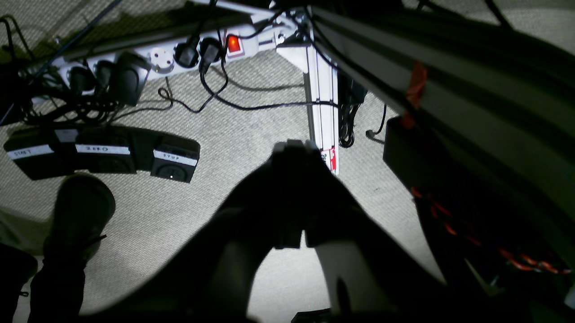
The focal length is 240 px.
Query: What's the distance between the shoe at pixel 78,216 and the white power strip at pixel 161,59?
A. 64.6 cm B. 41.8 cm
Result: B
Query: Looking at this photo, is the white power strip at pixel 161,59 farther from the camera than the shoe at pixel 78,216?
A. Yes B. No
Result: B
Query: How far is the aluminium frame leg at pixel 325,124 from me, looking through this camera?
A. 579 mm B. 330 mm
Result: A
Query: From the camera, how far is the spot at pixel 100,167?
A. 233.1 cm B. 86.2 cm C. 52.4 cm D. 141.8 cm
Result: C
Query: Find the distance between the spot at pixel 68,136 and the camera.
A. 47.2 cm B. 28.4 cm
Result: A
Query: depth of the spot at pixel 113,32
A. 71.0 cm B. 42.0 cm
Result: B
